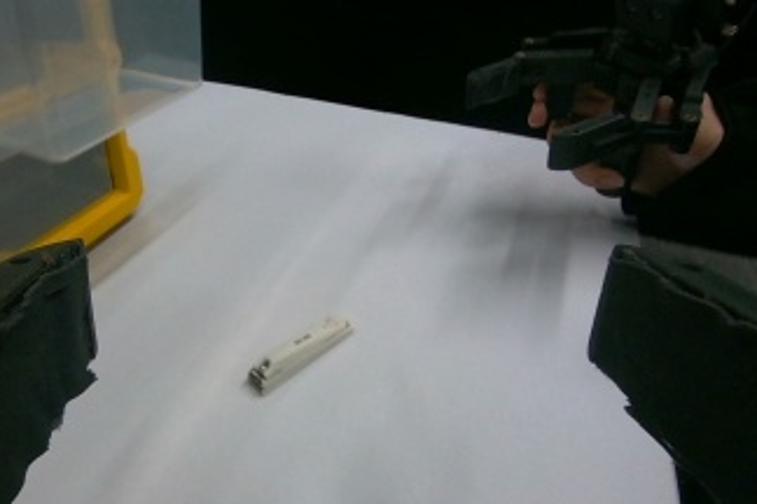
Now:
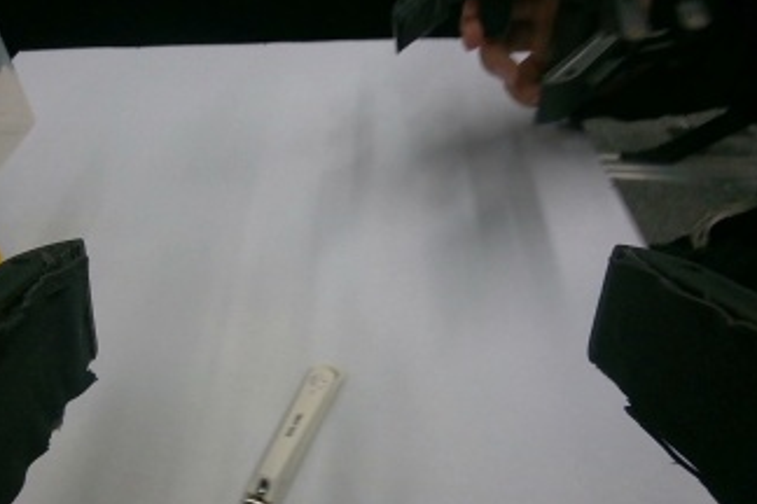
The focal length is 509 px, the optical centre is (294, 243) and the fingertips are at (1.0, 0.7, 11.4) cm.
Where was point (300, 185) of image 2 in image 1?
[371, 207]
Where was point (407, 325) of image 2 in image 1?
[417, 314]
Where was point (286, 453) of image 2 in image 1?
[289, 352]
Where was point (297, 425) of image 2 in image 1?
[305, 340]
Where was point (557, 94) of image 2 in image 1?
[564, 145]
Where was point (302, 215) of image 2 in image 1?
[364, 226]
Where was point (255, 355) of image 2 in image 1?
[293, 298]
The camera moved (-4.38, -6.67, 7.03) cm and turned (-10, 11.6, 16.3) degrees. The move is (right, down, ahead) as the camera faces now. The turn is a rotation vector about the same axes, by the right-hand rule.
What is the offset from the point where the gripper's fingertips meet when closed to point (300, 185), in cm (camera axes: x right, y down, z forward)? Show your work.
Same point in image 1: (371, 207)
Lens distortion: small
With the camera's turn undone = (371, 207) rotated by (10, -11.6, -16.3) degrees = (243, 111)
Shift in y = 111 - 185 = -74 px
Pixels from centre = 111 - 243 = -132 px
Depth = (focal length * move down - pixels from centre * move ahead) / shift = (509 * (-6.67) - (-132) * 7.03) / (-74) = (-3395.03 - (-927.96)) / (-74) = -2467.07 / (-74) = 33.3 cm
Right of the camera = (x - centre x) * depth / focal length = (300 - 294) * 33.3 / 509 = 0.4 cm
Down from the camera = (y - centre y) * depth / focal length = (185 - 243) * 33.3 / 509 = -3.8 cm
Offset = (right, down, depth) - fingertips = (0.4, -3.8, 33.3) - (1.0, 0.7, 11.4) = (-0.6, -4.5, 21.9) cm
Between the fingers? no
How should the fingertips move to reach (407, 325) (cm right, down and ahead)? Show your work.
Same point in image 1: (417, 314)
Lens distortion: small
With the camera's turn undone = (417, 314) rotated by (10, -11.6, -16.3) degrees = (314, 203)
Shift in y = 203 - 325 = -122 px
Pixels from centre = 203 - 243 = -40 px
Depth = (focal length * move down - pixels from centre * move ahead) / shift = (509 * (-6.67) - (-40) * 7.03) / (-122) = (-3395.03 - (-281.2)) / (-122) = -3113.83 / (-122) = 25.5 cm
Right of the camera = (x - centre x) * depth / focal length = (407 - 294) * 25.5 / 509 = 5.7 cm
Down from the camera = (y - centre y) * depth / focal length = (325 - 243) * 25.5 / 509 = 4.1 cm
Offset = (right, down, depth) - fingertips = (5.7, 4.1, 25.5) - (1.0, 0.7, 11.4) = (4.7, 3.4, 14.1) cm
Between the fingers? no
